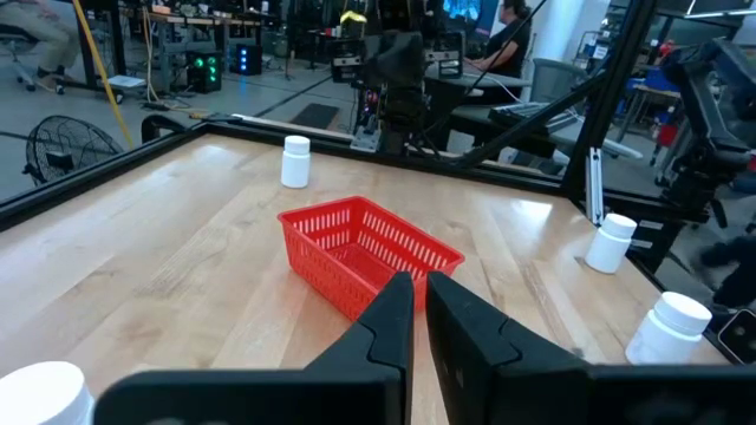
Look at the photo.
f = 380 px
Does the cap at 45,396 appear on the left or right relative to the tool tip?
left
how much do we shift the wrist sideways to center the fingers on the red basket at 352,243
Answer in m.
left by 0.045 m
How much distance separates the camera from the cap at 45,396 (m)?
0.160 m
Robot, how far forward along the tool axis is the red basket at 352,243 from your fingertips (m)?
0.313 m
